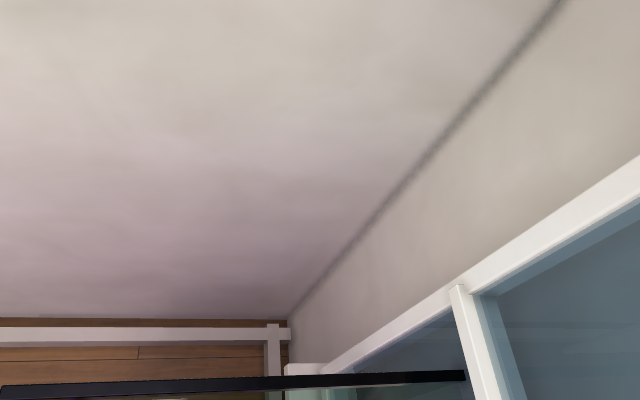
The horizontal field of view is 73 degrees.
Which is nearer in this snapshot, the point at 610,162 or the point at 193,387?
the point at 610,162

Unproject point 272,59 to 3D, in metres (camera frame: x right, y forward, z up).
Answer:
(-0.094, 0.864, 0.279)

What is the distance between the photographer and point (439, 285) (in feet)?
3.54

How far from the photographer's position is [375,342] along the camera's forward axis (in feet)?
3.37

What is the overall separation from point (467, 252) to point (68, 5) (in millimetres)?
916

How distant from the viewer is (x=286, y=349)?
2250mm

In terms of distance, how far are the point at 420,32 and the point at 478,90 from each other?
0.774 ft

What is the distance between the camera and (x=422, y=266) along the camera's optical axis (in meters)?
1.16

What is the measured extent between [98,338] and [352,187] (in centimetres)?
139.9

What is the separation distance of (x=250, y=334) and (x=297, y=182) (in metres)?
1.18

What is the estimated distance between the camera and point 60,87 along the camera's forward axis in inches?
34.42

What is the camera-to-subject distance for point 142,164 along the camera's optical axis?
1.11 meters

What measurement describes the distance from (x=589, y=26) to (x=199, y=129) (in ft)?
2.63

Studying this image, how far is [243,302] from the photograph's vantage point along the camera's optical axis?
2044mm

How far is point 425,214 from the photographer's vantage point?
116.9 centimetres

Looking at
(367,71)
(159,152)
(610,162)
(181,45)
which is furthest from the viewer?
(159,152)

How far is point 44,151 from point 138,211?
32.1 centimetres

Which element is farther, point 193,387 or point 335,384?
point 335,384

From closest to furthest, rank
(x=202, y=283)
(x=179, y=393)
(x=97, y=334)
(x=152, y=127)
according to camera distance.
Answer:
(x=179, y=393) < (x=152, y=127) < (x=202, y=283) < (x=97, y=334)

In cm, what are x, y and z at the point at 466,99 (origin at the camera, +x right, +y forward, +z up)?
(34.1, 101.3, 23.4)

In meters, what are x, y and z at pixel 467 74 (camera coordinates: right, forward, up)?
(0.320, 0.946, 0.273)

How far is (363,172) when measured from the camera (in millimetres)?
1227

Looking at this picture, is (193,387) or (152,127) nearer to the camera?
(193,387)
